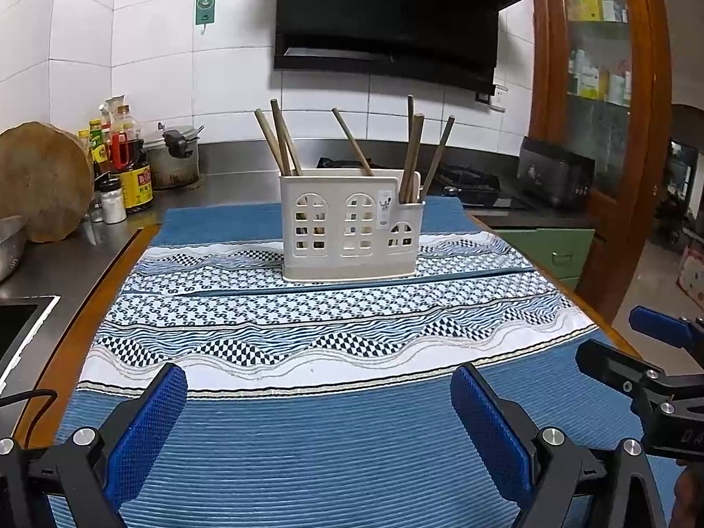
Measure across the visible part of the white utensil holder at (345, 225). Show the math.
True size ≈ 18.7 cm
Edge pixels: (282, 226), (421, 221)
Size in the image = sqrt((421 - 282)^2 + (226 - 221)^2) = 139 px
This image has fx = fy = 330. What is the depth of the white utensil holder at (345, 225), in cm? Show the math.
Distance from the camera = focal length * true size / size in the image = 330 * 18.7 / 139 = 44.4 cm
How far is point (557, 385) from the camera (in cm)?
27.9
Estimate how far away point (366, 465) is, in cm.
22.4
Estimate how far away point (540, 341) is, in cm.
34.3
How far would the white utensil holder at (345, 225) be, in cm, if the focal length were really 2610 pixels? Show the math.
Distance from the camera = focal length * true size / size in the image = 2610 * 18.7 / 139 = 351.1 cm
